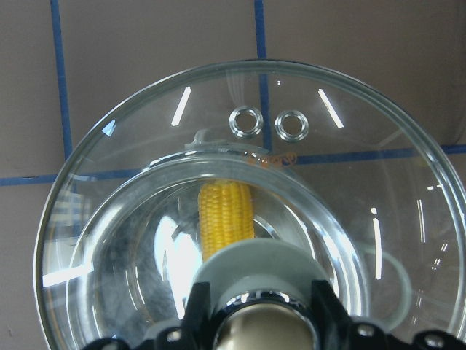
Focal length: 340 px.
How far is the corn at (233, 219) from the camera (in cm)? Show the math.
True size ≈ 4.8 cm
Opposite edges: (199, 221), (252, 218)
Apparent size = √((252 − 199)² + (221 − 218)²) = 53 px
Distance = focal length × true size / apparent size = 340 × 4.8 / 53 = 30.8 cm
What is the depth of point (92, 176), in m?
0.188
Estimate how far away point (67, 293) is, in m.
0.196
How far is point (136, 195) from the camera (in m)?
0.214
